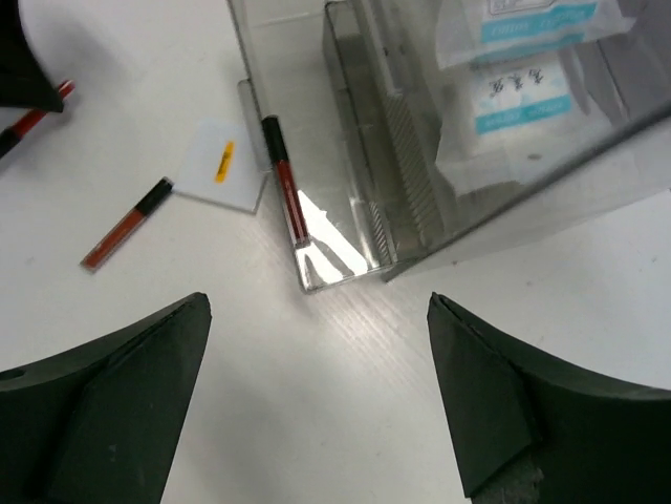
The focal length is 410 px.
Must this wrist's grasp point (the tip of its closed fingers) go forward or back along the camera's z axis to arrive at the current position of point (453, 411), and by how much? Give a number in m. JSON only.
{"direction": "back", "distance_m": 0.029}

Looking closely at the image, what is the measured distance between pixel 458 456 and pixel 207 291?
28.8cm

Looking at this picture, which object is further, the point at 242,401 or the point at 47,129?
the point at 47,129

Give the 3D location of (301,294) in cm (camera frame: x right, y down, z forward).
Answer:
(-3.1, 3.2, 36.7)

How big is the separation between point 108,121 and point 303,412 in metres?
0.321

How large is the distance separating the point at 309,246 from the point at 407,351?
0.128m

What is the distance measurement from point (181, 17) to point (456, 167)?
1.105 ft

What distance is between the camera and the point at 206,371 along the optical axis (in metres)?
0.349

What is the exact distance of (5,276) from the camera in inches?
13.82

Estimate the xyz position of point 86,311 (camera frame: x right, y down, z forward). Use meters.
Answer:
(-0.215, 0.046, 0.351)

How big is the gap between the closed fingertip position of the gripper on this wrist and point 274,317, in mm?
220

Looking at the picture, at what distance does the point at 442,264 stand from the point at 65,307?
33.4 cm

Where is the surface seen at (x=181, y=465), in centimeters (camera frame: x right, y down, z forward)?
(-12.7, 17.0, 33.4)

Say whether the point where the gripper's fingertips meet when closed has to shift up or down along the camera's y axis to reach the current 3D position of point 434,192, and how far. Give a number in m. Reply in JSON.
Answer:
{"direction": "up", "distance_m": 0.054}

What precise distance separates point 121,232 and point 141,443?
304mm

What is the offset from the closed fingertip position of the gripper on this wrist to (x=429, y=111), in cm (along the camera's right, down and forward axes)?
(6.0, -10.1, 8.8)

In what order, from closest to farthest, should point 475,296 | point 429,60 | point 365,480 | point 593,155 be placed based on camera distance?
1. point 593,155
2. point 429,60
3. point 365,480
4. point 475,296

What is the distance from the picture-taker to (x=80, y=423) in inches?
2.95

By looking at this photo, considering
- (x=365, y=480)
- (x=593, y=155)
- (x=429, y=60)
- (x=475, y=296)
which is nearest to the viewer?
(x=593, y=155)

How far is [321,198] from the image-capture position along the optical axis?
1.256 feet

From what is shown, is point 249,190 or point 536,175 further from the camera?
point 249,190

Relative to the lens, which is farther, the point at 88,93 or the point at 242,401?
the point at 88,93

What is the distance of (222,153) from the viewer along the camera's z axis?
0.375 m

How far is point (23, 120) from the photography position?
35.8 cm

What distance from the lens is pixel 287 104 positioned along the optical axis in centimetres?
39.8

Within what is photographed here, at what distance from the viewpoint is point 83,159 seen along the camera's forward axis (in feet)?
1.229

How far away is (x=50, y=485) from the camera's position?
7.1 centimetres
